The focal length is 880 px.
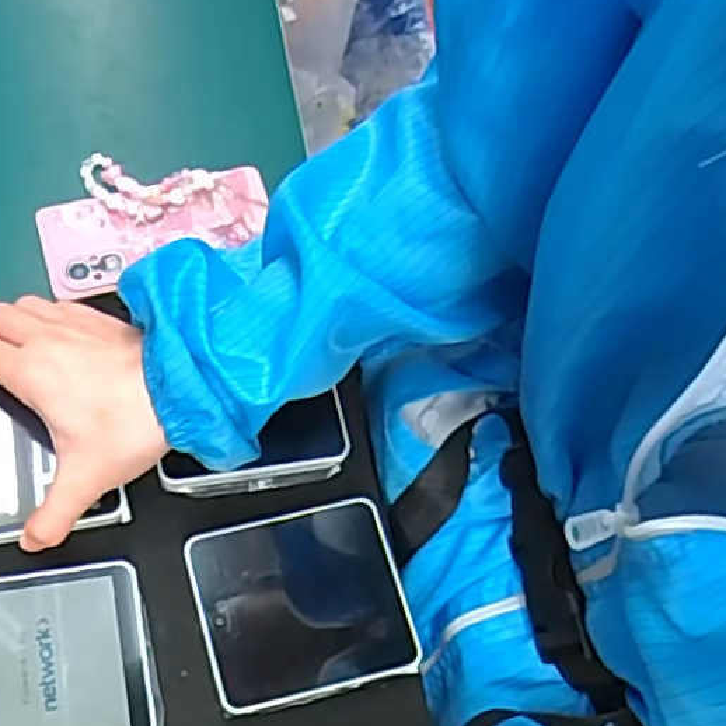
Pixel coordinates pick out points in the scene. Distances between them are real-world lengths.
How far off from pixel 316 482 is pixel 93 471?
12.6 centimetres

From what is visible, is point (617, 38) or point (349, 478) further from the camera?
point (349, 478)

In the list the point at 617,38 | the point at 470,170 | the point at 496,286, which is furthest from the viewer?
the point at 496,286

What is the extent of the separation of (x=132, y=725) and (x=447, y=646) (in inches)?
6.34

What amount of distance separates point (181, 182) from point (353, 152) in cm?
25.5

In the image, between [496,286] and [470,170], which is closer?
[470,170]

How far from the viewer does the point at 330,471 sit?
0.460m

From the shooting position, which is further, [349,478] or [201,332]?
[349,478]

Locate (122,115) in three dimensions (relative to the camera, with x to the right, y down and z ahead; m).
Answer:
(-0.190, -0.193, 0.685)

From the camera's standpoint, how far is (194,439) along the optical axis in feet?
1.226

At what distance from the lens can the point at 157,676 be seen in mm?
390

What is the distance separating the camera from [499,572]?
42.2 cm

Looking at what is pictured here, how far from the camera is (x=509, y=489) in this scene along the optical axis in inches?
16.87

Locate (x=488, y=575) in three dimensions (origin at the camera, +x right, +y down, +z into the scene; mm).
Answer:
(56, 101, 424)

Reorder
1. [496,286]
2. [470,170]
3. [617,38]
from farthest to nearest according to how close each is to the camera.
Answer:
[496,286], [470,170], [617,38]

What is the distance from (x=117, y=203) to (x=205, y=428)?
1.026 ft

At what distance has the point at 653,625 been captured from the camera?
11.13 inches

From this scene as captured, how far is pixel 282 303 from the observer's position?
0.377m

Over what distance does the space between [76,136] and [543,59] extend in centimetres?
46.0

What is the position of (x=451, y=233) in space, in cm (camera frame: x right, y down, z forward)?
(3.3, -5.1, 37.7)

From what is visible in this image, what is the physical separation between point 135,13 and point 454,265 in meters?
0.506

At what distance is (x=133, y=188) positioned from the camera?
2.055ft

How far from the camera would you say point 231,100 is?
74.5cm
